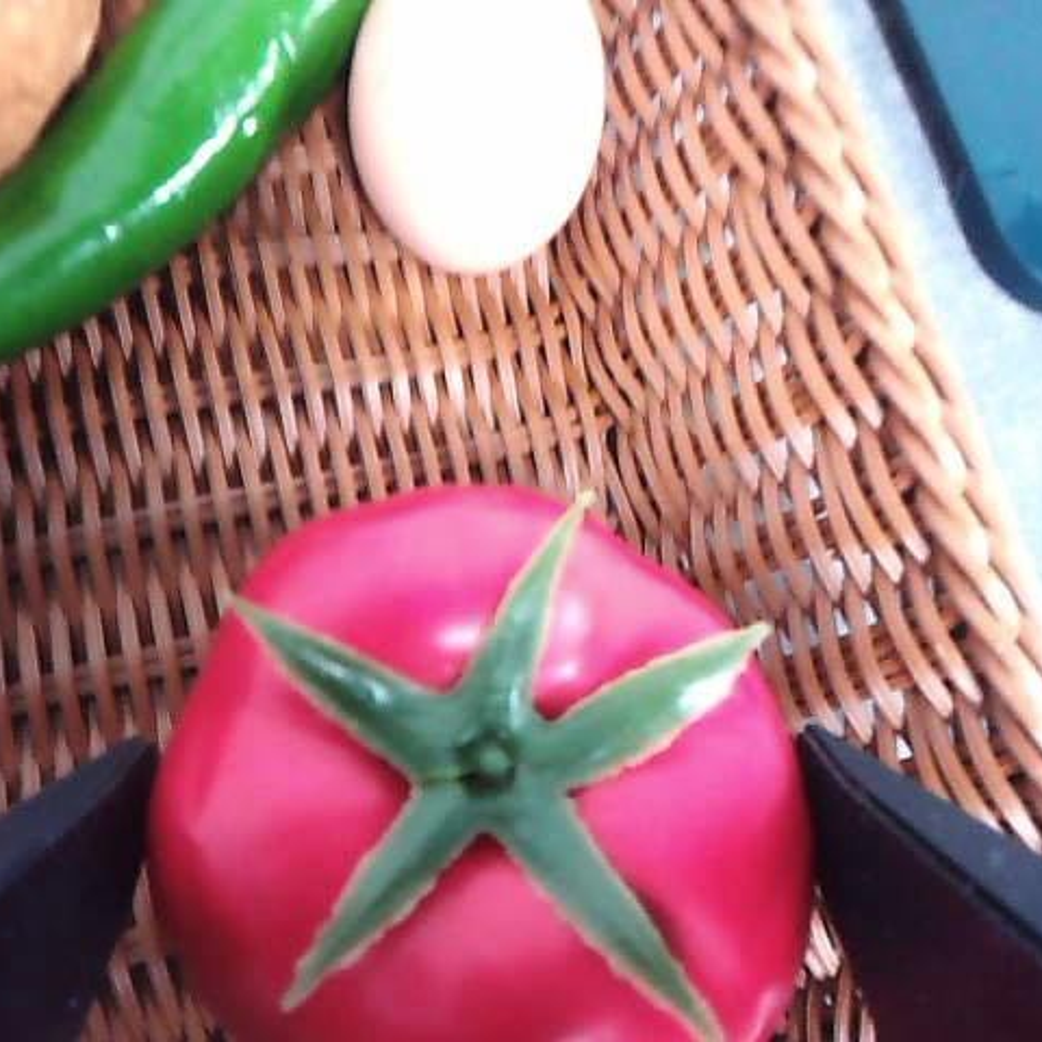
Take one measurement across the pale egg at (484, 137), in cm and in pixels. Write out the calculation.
True size ≈ 4.3 cm
Opposite edges: (350, 137), (600, 137)
Apparent size = 600 - 350 = 250 px
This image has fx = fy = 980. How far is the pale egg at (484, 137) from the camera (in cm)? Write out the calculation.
Depth = focal length · true size / apparent size = 980 · 4.3 / 250 = 16.9 cm
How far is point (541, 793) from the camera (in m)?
0.095
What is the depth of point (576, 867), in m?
0.094
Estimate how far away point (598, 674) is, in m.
0.102
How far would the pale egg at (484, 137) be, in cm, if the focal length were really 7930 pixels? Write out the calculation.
Depth = focal length · true size / apparent size = 7930 · 4.3 / 250 = 136.4 cm
